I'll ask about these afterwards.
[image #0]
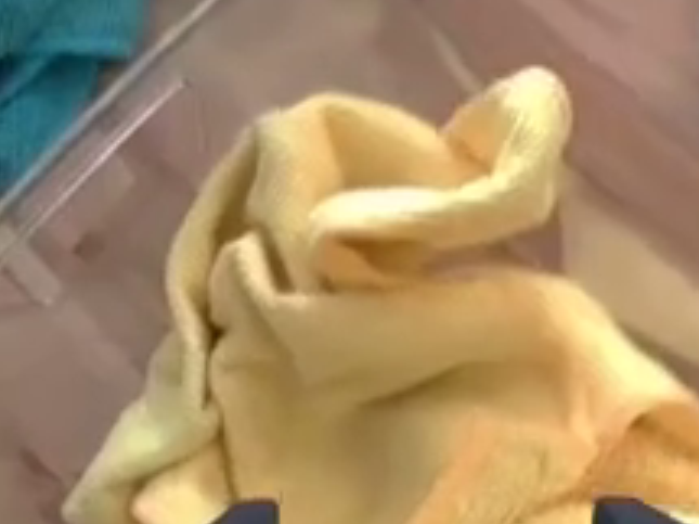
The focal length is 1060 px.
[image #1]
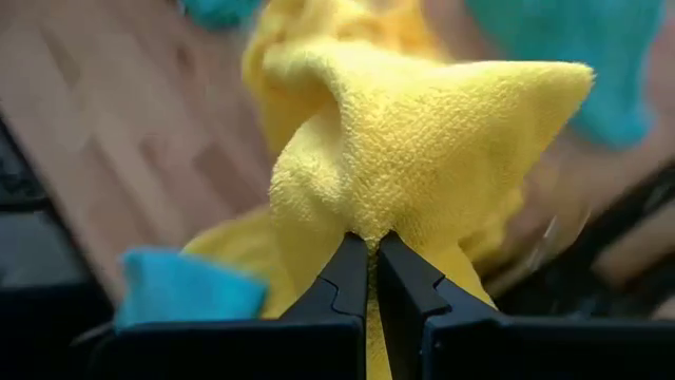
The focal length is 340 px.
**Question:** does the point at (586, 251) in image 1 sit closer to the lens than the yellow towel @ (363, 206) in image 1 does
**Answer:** no

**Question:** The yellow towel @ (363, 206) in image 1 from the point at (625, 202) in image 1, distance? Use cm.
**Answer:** 28.9 cm

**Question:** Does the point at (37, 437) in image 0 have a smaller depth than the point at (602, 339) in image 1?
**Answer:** no

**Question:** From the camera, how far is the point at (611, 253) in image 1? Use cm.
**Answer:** 28.1 cm

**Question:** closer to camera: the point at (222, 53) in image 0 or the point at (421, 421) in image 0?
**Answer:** the point at (421, 421) in image 0

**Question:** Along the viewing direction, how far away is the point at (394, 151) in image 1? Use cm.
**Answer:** 10.5 cm

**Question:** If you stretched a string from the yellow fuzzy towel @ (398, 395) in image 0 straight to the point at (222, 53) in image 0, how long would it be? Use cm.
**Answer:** 15.9 cm

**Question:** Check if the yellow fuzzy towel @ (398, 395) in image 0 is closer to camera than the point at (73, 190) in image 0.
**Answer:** yes

